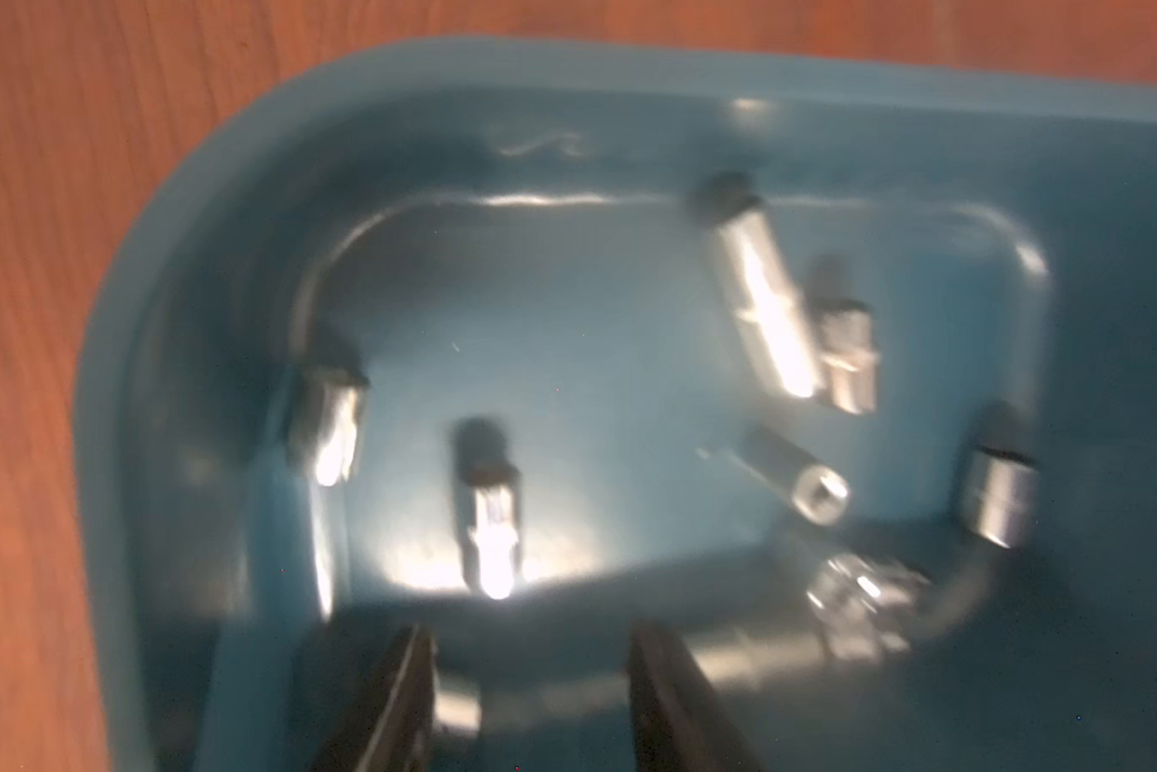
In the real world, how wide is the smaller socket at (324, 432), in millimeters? 15 mm.
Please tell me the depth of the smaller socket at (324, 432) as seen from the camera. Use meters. 0.127 m.
